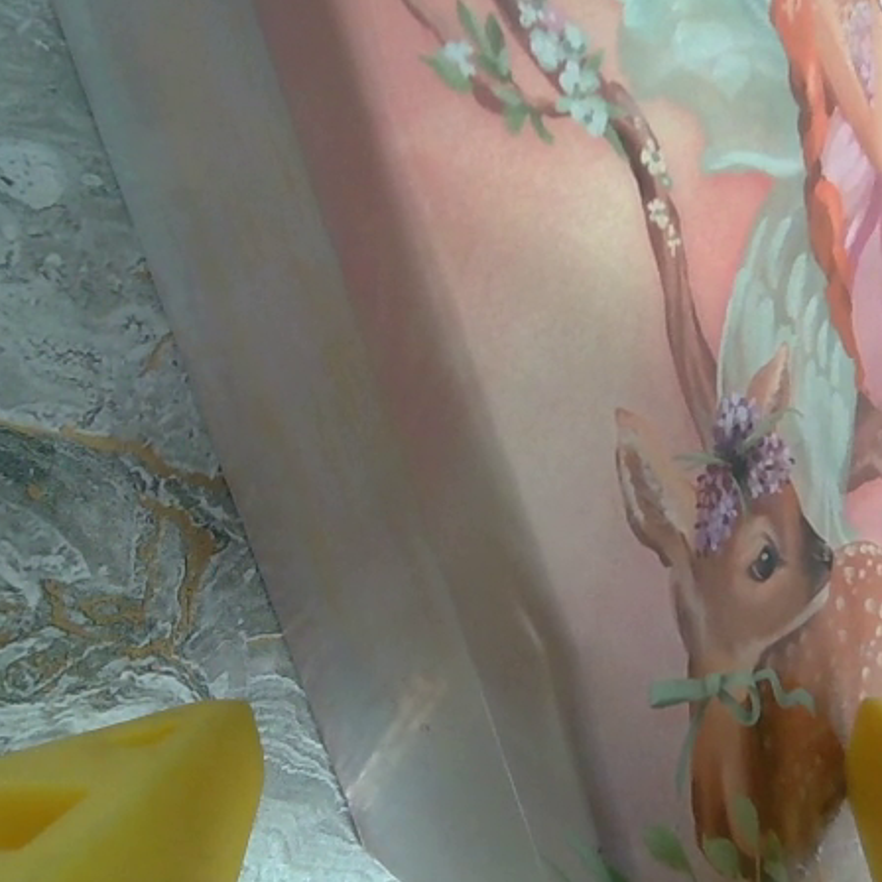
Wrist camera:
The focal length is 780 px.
Input: How big is the sideways gap from the hand to the box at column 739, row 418, and which way, in metres?
Output: right by 0.020 metres
Input: How far is the box from where the picture was taken, in metres?
Output: roughly 0.082 metres
